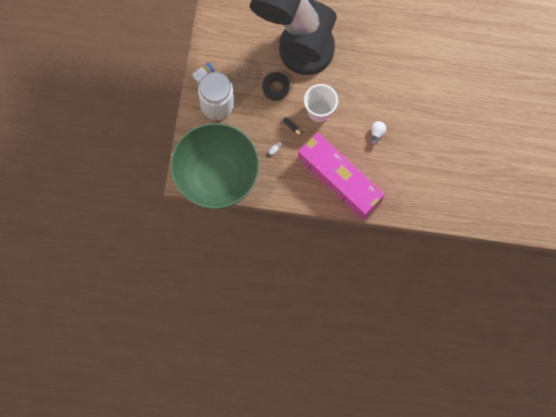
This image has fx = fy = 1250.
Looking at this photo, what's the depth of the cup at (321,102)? 2.85m
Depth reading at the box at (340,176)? 2.74m
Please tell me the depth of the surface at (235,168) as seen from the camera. 2.80m
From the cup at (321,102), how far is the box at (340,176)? 0.21m
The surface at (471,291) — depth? 3.39m
